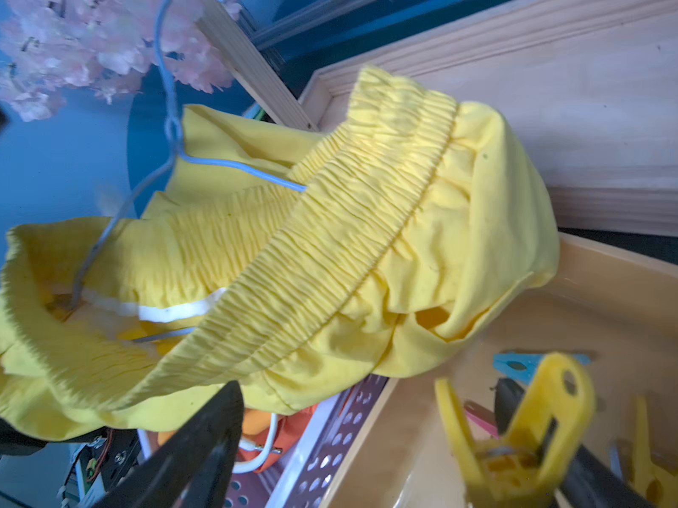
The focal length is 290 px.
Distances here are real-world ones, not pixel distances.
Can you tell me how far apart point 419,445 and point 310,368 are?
0.376 ft

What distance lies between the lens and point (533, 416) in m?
0.068

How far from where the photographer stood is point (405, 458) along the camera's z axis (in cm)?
21.1

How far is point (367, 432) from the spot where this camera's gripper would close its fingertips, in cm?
10.4

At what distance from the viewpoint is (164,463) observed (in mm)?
75

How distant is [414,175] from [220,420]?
0.112m

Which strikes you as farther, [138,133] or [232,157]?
[138,133]

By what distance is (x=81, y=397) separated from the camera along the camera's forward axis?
0.509ft

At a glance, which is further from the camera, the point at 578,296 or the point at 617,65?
the point at 617,65

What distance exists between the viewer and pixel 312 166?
17.4cm

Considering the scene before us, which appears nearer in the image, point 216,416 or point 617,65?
point 216,416

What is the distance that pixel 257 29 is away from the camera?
2.459ft

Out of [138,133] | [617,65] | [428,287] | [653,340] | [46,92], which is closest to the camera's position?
[428,287]

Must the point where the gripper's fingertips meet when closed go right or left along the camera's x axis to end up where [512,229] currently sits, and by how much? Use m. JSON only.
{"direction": "right", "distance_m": 0.066}

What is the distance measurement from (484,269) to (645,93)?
0.865 feet

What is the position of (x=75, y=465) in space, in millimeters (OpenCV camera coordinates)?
(-387, 290, 477)

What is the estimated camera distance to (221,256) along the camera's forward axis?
179 mm

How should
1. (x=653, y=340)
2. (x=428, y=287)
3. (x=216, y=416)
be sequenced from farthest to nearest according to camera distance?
(x=653, y=340) > (x=428, y=287) > (x=216, y=416)

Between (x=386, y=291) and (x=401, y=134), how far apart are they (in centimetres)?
6.9

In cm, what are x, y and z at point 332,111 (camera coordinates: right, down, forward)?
(-0.9, -24.0, 50.0)

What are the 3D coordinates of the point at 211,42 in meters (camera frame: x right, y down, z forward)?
(-0.157, -0.245, 0.355)

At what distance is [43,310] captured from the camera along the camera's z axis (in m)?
0.196

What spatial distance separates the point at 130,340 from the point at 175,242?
0.077 metres

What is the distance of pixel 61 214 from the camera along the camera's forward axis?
2.052 feet

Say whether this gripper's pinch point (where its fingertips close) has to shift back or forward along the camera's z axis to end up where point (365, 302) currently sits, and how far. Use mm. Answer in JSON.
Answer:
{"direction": "forward", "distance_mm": 44}

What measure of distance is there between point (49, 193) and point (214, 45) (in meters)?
0.495

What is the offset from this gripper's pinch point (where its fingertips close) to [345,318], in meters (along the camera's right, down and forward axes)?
(-0.006, -0.015, 0.049)
